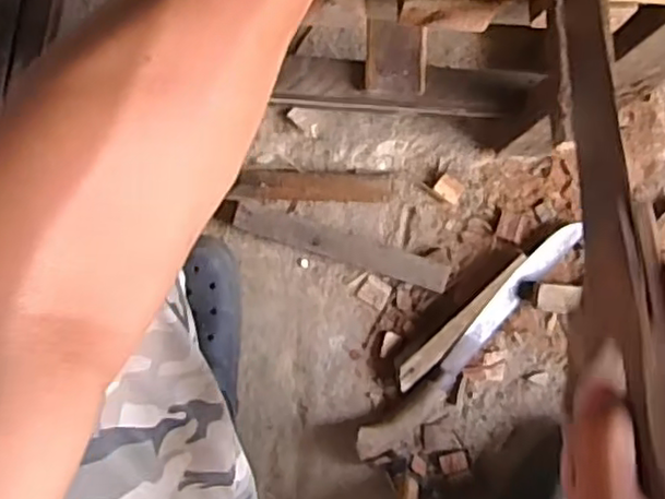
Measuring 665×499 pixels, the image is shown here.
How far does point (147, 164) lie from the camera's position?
0.223 metres

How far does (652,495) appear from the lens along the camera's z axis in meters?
0.249

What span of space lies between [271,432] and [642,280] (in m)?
0.590

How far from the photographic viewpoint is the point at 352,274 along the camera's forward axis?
0.807 metres

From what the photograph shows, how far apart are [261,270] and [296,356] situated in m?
0.104

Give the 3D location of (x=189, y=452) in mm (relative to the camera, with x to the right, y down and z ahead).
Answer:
(-76, 108, 381)

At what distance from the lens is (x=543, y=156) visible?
0.806 metres

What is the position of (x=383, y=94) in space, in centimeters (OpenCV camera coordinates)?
(4.9, -14.5, 66.7)

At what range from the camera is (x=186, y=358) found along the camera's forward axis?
0.350 m

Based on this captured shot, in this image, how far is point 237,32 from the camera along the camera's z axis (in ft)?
0.803

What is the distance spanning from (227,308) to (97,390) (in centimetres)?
53.7

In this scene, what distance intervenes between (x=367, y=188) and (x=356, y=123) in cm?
7.2

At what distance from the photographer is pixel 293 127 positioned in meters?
0.780

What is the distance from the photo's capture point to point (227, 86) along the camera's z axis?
0.247 metres

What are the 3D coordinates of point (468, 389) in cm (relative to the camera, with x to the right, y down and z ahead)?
(15.4, 15.7, 79.9)

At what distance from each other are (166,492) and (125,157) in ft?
0.700

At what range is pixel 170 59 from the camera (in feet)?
0.753
